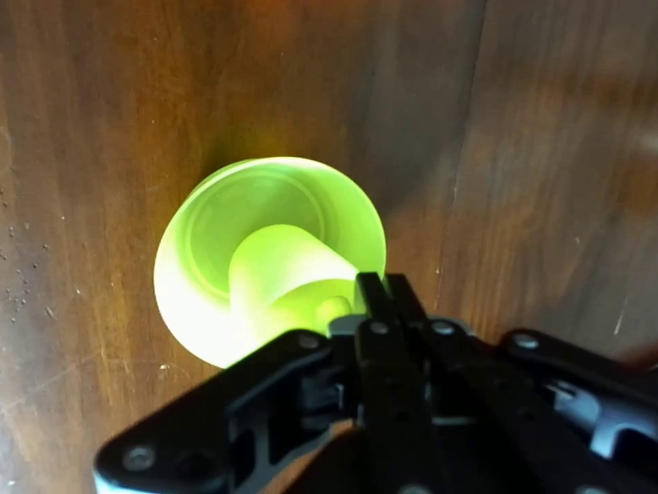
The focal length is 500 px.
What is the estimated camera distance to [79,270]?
265 mm

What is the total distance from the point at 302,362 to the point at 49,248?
20.2cm

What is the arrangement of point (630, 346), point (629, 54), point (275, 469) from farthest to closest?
1. point (630, 346)
2. point (629, 54)
3. point (275, 469)

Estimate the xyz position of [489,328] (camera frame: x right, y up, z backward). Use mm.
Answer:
(122, -63, -393)

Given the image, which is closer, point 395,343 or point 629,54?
point 395,343

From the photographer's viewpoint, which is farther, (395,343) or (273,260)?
(273,260)

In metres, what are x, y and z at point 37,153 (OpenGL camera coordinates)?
(-0.141, 0.045, -0.235)

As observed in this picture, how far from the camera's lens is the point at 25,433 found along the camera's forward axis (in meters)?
0.294

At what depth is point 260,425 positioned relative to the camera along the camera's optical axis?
0.342 feet

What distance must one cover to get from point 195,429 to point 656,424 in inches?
3.46

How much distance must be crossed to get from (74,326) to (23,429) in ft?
0.256

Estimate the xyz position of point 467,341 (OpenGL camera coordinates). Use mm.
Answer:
(34, -23, -126)

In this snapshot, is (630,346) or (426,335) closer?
(426,335)

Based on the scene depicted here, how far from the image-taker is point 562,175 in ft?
1.159

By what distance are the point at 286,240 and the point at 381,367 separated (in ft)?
0.538

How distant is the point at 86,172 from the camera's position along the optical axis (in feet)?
0.807

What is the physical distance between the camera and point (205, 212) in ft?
0.906

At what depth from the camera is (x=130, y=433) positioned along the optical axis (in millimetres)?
88

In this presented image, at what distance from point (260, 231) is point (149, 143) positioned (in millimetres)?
77

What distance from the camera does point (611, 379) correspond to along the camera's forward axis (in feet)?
0.360

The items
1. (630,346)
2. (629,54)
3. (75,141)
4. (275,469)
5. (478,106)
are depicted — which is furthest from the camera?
(630,346)

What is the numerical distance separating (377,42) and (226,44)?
0.081m

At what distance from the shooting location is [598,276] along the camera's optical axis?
0.409 metres
